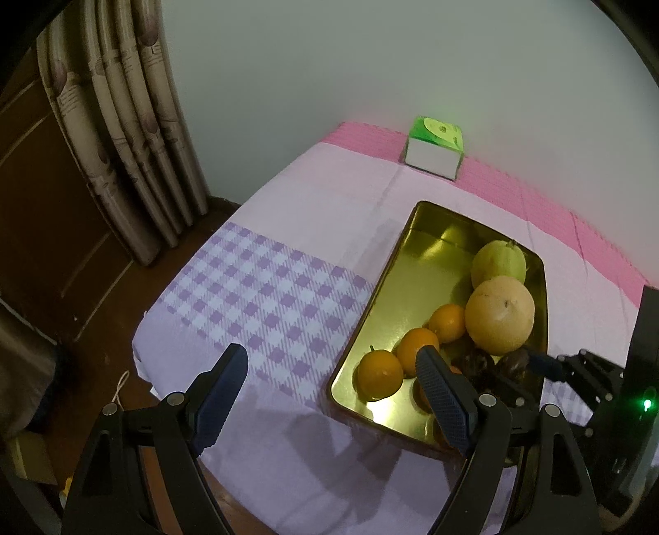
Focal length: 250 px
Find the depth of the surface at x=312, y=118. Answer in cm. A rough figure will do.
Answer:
53cm
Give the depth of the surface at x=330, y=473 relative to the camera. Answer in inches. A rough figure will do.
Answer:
6in
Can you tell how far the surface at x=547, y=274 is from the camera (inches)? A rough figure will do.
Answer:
11in
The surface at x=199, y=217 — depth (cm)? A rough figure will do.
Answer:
105cm
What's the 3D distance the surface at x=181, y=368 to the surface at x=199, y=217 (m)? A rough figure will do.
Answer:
1.04m
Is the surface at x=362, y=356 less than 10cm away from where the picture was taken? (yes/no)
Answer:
No
